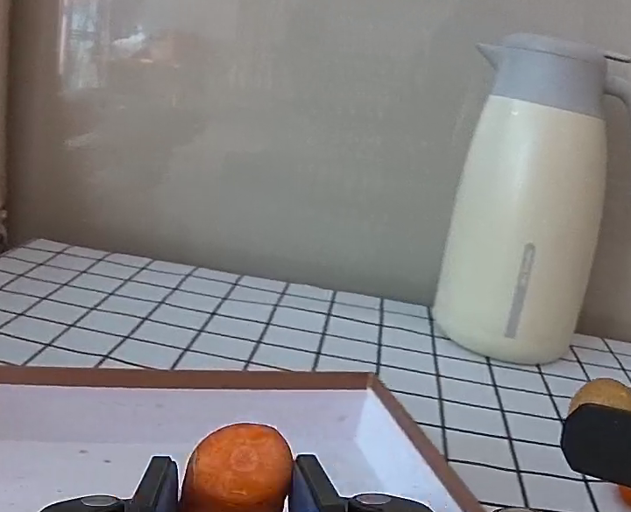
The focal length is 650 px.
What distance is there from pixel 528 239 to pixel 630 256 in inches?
8.15

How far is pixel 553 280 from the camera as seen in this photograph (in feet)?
1.678

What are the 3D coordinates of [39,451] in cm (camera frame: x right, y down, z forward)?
(-14.3, 10.2, 31.1)

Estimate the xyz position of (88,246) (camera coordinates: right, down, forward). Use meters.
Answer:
(-0.253, -0.013, 0.703)

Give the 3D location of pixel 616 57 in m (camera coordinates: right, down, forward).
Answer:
(0.259, -0.172, 0.502)

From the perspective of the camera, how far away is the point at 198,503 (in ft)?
0.422

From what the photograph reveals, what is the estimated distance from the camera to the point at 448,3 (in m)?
0.603

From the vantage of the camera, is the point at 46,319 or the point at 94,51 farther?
the point at 94,51

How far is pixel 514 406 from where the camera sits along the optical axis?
1.501 feet

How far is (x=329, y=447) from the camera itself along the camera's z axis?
36.4cm

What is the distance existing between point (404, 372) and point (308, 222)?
0.748 ft

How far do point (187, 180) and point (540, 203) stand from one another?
358 mm

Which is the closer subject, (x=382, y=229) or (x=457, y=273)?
(x=457, y=273)

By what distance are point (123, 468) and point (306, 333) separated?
242 millimetres

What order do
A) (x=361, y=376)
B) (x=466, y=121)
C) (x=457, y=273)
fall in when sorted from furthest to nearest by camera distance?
(x=466, y=121) → (x=457, y=273) → (x=361, y=376)

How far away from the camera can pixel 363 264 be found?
67.1 cm

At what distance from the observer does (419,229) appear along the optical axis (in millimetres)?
657

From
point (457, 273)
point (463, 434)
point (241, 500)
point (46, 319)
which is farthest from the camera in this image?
point (457, 273)

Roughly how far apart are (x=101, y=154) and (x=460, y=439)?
1.583 ft

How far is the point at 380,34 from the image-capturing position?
0.618m

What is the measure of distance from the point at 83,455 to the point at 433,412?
23.3 cm

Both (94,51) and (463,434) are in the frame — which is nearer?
(463,434)

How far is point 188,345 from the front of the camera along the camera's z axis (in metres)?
0.479
